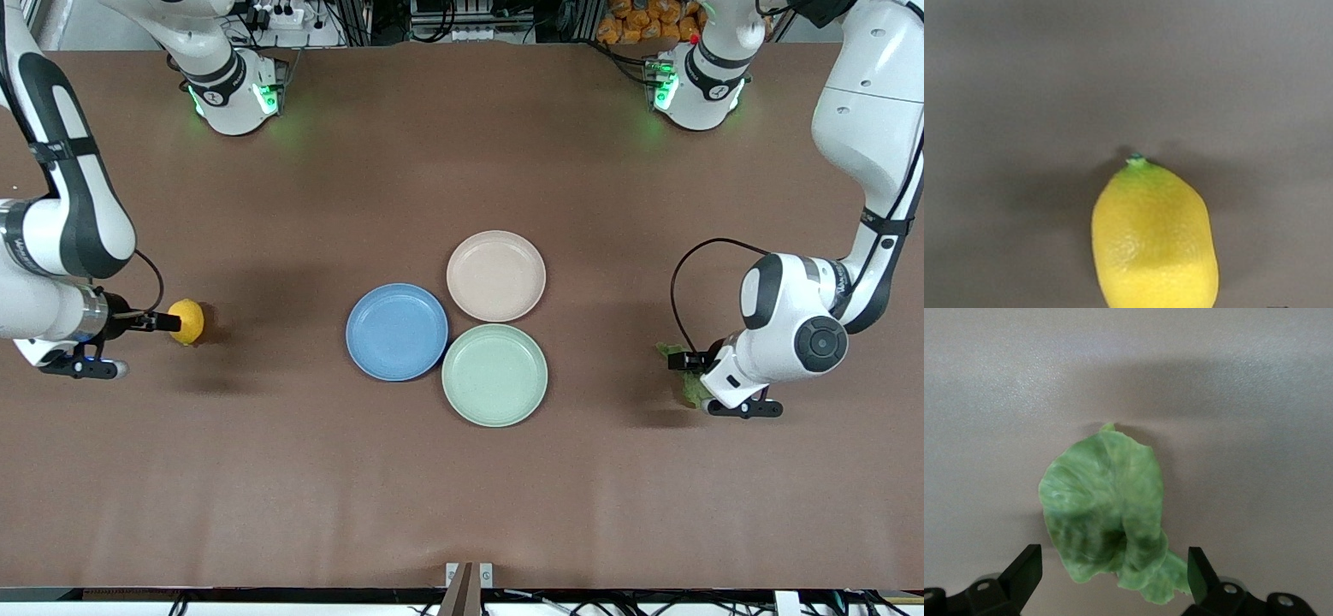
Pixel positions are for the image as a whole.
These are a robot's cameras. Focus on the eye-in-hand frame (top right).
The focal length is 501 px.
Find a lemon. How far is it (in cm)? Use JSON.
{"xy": [1153, 247], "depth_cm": 21.5}
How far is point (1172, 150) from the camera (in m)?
0.26
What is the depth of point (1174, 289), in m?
0.22
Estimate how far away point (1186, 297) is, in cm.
22.2
